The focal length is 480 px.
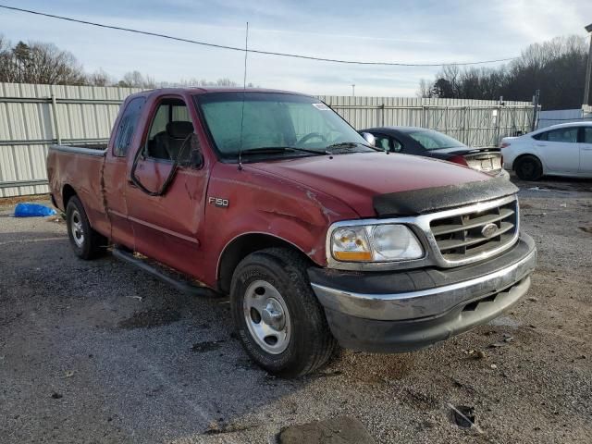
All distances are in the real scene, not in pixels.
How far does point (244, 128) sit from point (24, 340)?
2.49 metres

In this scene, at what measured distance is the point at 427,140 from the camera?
9.22 metres

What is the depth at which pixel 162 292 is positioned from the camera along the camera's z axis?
4977mm

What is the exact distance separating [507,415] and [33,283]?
4.88 m

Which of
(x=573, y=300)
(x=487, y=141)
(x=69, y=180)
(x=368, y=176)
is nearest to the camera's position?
(x=368, y=176)

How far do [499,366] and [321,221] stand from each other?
1.74 meters

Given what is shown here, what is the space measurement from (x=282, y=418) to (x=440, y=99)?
69.3 ft

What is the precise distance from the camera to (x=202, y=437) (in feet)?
8.67

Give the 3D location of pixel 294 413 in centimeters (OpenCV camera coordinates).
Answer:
(-1, 114, 286)

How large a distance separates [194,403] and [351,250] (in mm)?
1377

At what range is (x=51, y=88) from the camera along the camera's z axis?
481 inches

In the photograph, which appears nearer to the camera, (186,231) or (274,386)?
(274,386)

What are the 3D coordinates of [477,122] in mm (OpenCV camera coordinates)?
(8802, -4815, 23203)

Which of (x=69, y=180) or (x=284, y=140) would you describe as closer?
(x=284, y=140)

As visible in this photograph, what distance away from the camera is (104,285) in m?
5.24

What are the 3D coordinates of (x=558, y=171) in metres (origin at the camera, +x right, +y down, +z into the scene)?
(6.82, -1.31, 12.46)

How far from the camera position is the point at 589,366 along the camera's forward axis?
3307 mm

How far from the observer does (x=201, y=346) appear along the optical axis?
3.75 m

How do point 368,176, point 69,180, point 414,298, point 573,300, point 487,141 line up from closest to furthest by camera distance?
point 414,298, point 368,176, point 573,300, point 69,180, point 487,141

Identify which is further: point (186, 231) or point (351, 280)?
point (186, 231)

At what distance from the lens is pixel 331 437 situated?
261cm

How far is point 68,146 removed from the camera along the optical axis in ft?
20.9

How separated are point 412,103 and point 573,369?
17.8 metres
